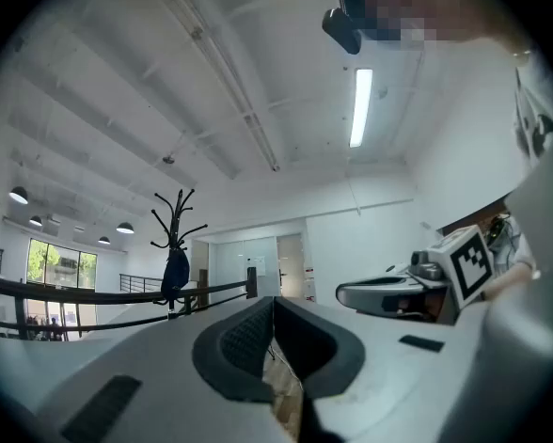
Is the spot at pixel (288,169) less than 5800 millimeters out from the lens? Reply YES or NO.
YES
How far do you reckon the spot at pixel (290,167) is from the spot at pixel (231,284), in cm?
278.6
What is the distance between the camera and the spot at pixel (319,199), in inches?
114.0
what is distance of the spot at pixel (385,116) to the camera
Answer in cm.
185.9
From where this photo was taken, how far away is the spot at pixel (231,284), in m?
2.102
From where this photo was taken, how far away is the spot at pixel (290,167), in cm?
327.0
